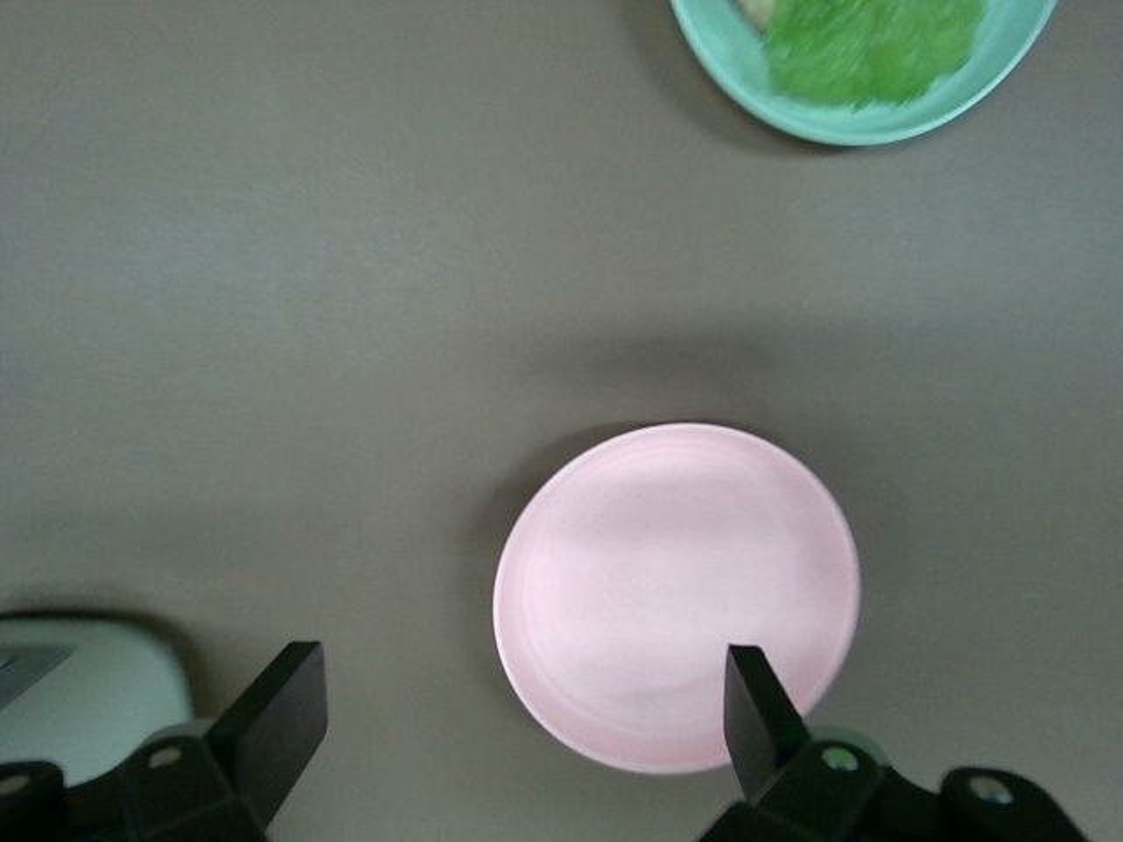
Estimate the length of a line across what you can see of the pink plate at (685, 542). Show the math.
Real size ~ 20.1 cm
Opposite edges: (520, 694), (828, 496)
Size in the image = sqrt((828 - 520)**2 + (694 - 496)**2) = 366 px
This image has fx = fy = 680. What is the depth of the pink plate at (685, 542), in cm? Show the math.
Distance = focal length * real size / size in the image = 680 * 20.1 / 366 = 37.3 cm
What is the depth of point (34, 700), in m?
0.296
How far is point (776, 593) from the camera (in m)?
0.389
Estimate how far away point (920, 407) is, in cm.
37.9
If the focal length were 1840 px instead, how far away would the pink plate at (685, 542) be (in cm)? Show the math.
Distance = focal length * real size / size in the image = 1840 * 20.1 / 366 = 101.0 cm
